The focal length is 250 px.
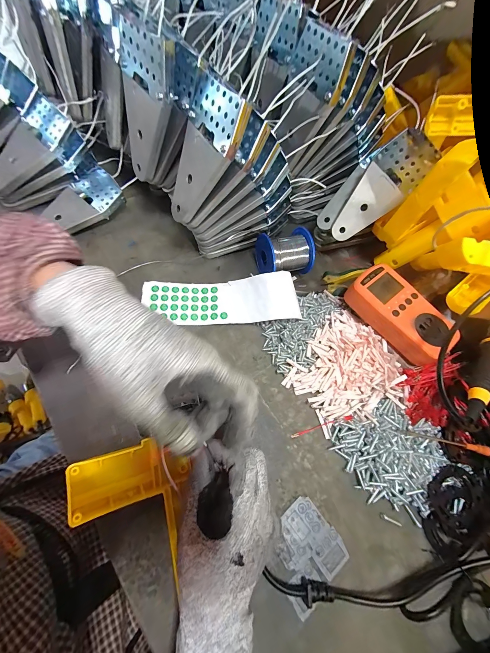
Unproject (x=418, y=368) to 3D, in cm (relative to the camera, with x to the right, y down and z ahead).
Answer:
(21.1, 5.1, 30.8)

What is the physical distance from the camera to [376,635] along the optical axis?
0.761ft

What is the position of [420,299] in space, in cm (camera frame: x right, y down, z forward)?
(21.4, -3.3, 30.9)

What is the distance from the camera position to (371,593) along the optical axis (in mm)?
241

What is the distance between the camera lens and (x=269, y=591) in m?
0.23

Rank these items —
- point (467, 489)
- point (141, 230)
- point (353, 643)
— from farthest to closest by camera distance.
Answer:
point (141, 230)
point (467, 489)
point (353, 643)

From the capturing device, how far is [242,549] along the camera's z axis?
175mm

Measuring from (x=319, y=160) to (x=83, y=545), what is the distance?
58.1cm

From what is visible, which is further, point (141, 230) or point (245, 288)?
point (141, 230)

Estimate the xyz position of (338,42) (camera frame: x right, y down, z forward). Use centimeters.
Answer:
(8.5, -26.0, 23.2)

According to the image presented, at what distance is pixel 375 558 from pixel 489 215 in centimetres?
38.7

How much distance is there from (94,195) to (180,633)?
1.550ft

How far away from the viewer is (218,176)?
0.25 meters

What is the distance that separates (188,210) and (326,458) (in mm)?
323

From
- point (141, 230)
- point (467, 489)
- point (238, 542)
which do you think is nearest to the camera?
point (238, 542)

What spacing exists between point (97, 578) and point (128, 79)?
1.877 feet

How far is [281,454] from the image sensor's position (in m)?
0.28

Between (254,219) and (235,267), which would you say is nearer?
(254,219)

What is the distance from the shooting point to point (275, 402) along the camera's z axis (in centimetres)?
30.4

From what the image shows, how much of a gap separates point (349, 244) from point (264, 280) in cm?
17.4

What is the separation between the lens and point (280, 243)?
338 mm

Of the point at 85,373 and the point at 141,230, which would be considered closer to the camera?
the point at 85,373

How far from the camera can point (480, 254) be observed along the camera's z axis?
25.8 cm
